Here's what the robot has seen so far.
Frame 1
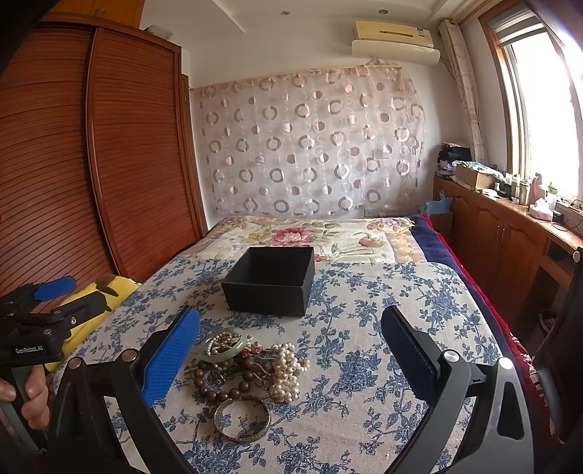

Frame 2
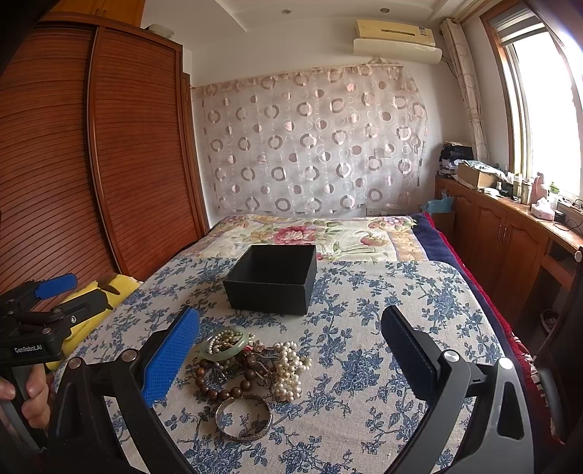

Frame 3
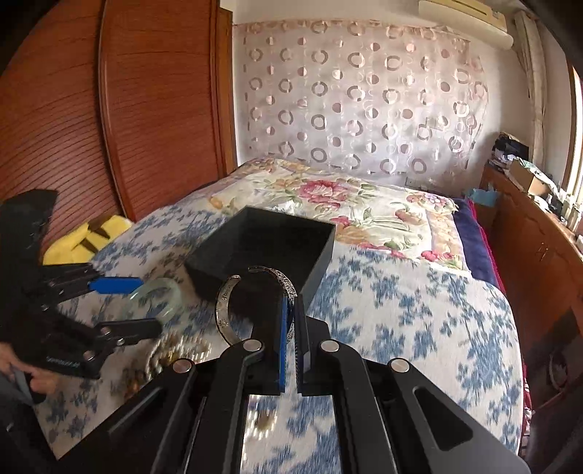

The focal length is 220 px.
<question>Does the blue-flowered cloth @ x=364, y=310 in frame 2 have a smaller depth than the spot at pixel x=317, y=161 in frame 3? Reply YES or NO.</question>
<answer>YES</answer>
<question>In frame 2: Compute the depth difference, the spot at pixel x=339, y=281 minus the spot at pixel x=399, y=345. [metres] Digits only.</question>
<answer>0.31</answer>
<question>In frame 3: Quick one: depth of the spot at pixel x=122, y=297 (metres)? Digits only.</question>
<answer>0.24</answer>
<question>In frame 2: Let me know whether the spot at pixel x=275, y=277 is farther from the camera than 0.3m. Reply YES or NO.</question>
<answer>YES</answer>
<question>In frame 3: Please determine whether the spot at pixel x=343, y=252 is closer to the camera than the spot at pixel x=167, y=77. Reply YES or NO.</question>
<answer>YES</answer>
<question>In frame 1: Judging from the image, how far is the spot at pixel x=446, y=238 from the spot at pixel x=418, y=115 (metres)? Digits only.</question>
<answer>1.19</answer>
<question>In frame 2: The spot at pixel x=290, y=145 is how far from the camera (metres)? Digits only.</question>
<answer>2.02</answer>
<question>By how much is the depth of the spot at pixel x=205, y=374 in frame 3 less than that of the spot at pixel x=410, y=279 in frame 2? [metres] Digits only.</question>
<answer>0.30</answer>
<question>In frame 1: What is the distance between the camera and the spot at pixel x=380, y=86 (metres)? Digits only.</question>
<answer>1.60</answer>
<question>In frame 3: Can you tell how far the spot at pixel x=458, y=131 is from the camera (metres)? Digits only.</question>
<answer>1.31</answer>
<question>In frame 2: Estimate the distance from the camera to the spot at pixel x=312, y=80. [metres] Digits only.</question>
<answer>1.70</answer>
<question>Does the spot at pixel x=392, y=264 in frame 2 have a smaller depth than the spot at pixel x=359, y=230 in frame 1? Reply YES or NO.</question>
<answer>YES</answer>
